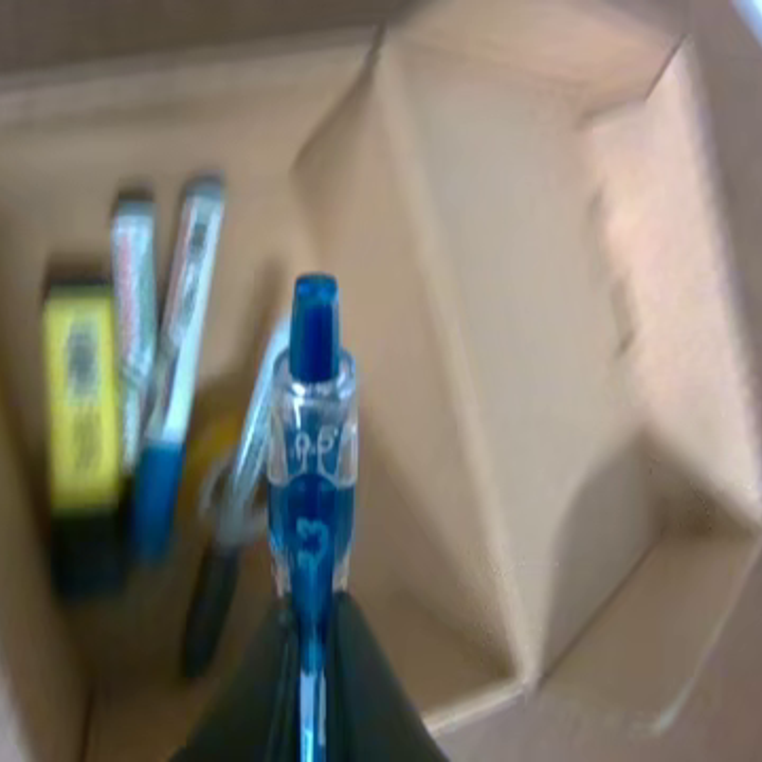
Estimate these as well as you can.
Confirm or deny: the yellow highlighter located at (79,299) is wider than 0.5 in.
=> yes
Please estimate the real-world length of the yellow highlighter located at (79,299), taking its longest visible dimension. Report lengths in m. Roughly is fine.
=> The real-world length of the yellow highlighter located at (79,299) comes to approximately 0.11 m.
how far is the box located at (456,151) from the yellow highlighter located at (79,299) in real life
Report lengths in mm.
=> A string stretched from the yellow highlighter located at (79,299) to the box located at (456,151) would measure 141 mm.
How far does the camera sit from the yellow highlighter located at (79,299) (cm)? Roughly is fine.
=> The yellow highlighter located at (79,299) has a depth from the camera of 25 cm.
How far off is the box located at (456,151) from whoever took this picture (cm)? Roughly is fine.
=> The box located at (456,151) lies at roughly 21 cm from the camera.
